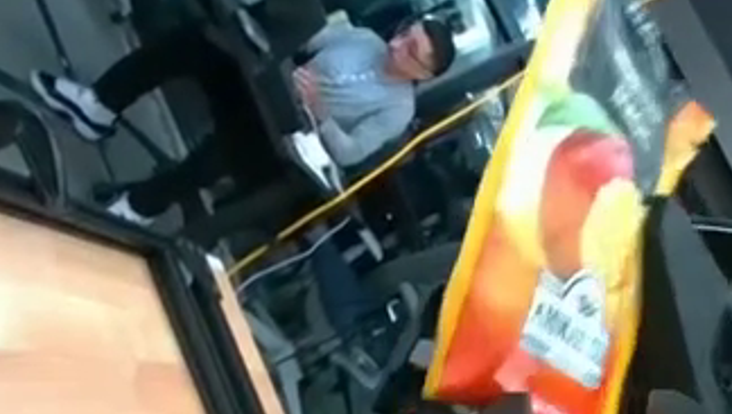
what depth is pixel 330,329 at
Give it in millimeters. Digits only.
3091
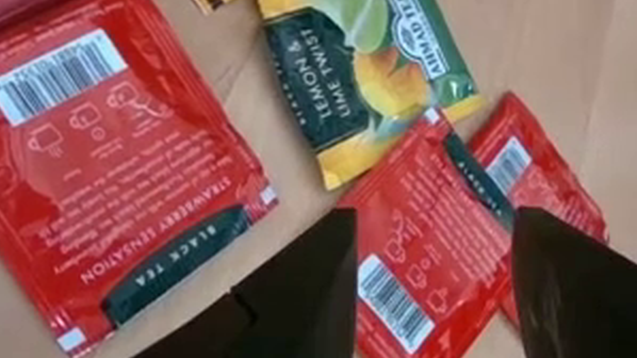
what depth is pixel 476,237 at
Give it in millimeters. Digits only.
232
